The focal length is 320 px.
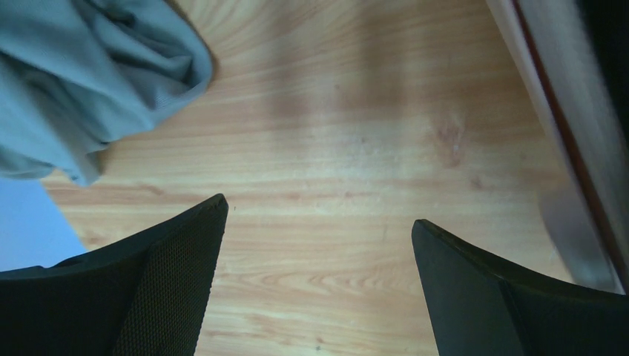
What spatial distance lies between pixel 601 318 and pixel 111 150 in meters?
0.271

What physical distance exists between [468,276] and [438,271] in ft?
0.081

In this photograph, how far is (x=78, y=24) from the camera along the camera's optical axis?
5.83 inches

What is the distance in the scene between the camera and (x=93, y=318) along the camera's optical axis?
0.210 feet

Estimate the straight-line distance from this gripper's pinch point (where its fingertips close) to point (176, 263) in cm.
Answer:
6.7

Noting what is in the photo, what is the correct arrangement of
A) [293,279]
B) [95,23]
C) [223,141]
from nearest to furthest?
[95,23] < [223,141] < [293,279]

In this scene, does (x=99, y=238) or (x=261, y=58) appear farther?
(x=99, y=238)

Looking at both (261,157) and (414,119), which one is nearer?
(414,119)

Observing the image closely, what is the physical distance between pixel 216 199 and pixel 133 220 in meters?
0.168

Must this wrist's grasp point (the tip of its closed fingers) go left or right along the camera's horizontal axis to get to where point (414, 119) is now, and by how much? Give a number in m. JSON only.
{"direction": "right", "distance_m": 0.051}

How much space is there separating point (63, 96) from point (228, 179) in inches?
4.00

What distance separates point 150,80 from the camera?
0.527 ft

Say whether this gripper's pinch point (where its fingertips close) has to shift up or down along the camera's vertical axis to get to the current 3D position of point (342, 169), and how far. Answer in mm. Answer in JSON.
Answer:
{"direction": "up", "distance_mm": 26}

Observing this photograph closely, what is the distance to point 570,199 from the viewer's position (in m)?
0.175

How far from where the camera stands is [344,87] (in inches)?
6.76

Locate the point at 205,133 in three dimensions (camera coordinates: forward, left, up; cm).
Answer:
(20.6, 7.4, 3.1)

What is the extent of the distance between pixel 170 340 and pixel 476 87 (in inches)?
6.56

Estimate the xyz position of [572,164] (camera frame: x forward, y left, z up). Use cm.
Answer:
(16.3, -13.1, 0.9)

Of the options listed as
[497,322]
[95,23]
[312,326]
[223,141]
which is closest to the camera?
[497,322]

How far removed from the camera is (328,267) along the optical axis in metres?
0.246

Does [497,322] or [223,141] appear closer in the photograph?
[497,322]

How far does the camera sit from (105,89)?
150 millimetres

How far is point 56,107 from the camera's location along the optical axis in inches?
6.57

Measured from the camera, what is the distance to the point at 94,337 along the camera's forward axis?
65 millimetres

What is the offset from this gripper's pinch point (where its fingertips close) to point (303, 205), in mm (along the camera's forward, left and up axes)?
(71, 11, 2)

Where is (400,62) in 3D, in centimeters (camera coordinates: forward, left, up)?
(15.9, -4.0, 5.9)

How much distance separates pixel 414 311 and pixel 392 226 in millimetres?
86
